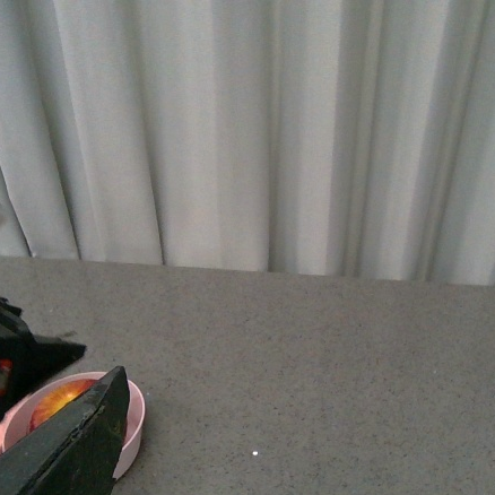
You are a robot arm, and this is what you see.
* **side shift to align with the bowl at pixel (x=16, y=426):** left 234 millimetres
* **fingertip plane to the bowl:** 203 millimetres
* **required vertical fingertip shift to the bowl, wrist frame:** down 248 millimetres
